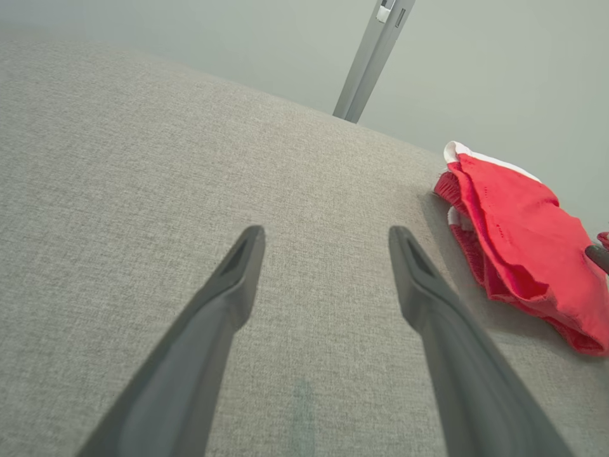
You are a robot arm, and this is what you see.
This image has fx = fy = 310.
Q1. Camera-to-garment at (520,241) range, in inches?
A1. 8.6

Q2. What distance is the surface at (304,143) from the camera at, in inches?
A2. 12.3

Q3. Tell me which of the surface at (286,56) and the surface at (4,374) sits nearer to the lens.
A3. surface at (4,374)

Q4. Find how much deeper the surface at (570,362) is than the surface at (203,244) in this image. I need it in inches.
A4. 1.1

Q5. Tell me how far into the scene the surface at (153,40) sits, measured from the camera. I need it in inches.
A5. 24.4

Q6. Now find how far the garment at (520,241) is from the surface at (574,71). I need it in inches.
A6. 28.8

